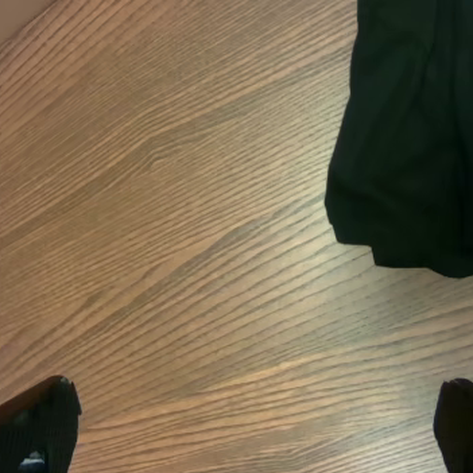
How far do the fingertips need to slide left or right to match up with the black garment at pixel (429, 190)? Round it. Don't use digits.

Right: twelve centimetres

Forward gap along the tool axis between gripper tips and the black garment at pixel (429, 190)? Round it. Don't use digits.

Twenty-one centimetres

